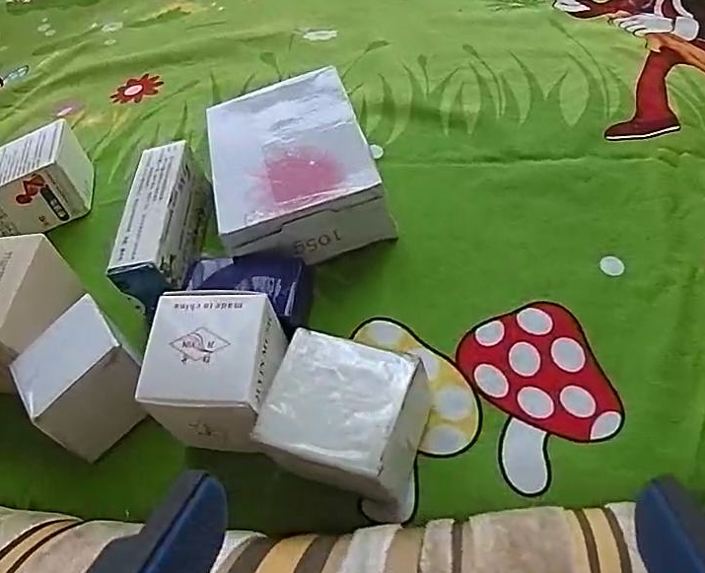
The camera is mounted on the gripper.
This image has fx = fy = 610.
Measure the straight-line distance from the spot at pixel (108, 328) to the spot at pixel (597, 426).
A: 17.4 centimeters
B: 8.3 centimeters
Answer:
A: 17.4 centimeters
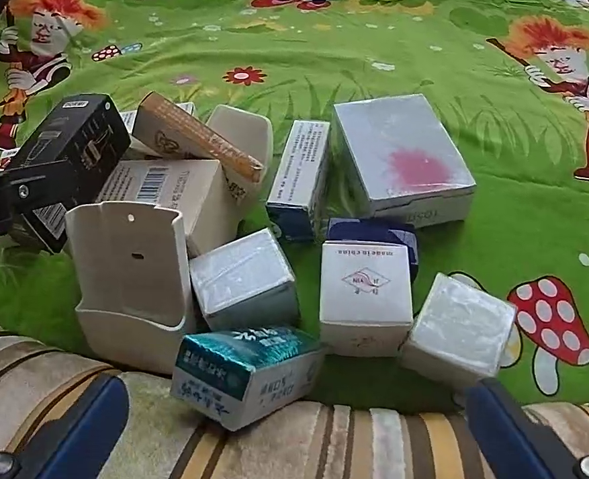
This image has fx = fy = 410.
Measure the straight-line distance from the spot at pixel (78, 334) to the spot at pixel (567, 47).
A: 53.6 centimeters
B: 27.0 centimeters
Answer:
A: 53.6 centimeters
